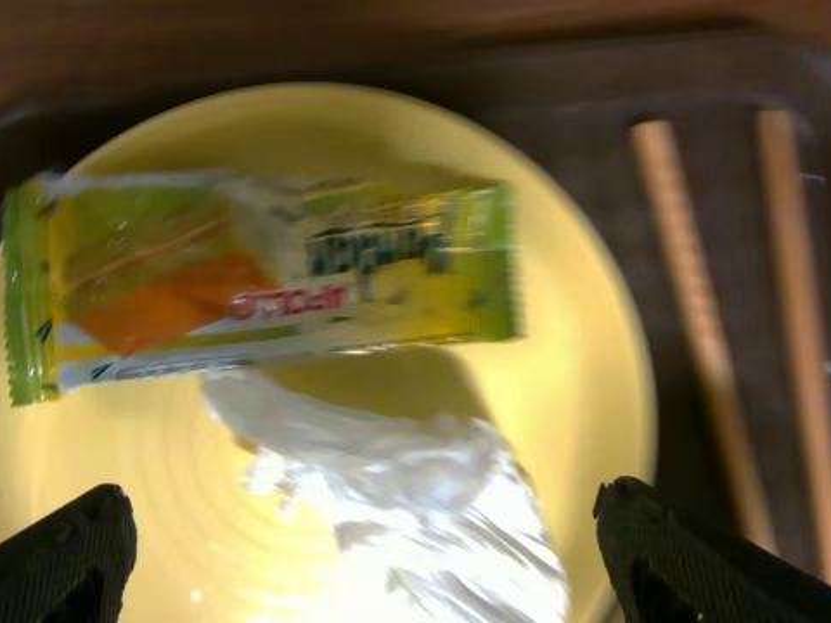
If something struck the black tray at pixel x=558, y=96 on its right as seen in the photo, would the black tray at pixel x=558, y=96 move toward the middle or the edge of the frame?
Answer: the middle
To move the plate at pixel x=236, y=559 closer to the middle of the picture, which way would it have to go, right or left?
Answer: right
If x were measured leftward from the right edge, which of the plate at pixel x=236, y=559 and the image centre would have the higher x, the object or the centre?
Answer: the object
